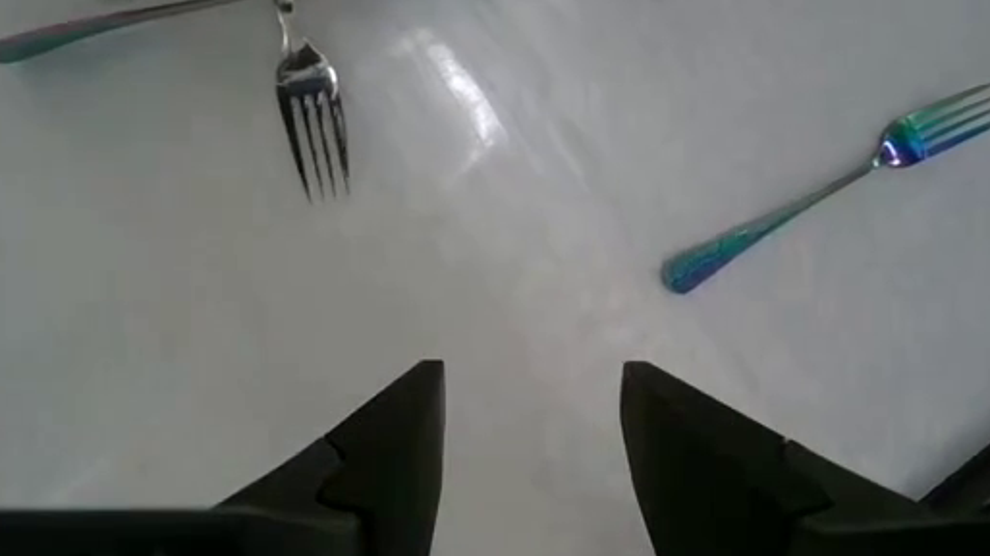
Should you shift left or right to be lined up with the iridescent utensil near (143, 18)?
left
How far ahead, along the approach direction, is the iridescent utensil near (143, 18) from the gripper fingers? In meters, please. Just the number.
0.185
Where does the red-handled fork near (309, 124) sit laterally compared with the fingertips? In meters, please. Just the number. Positive means left.
+0.083
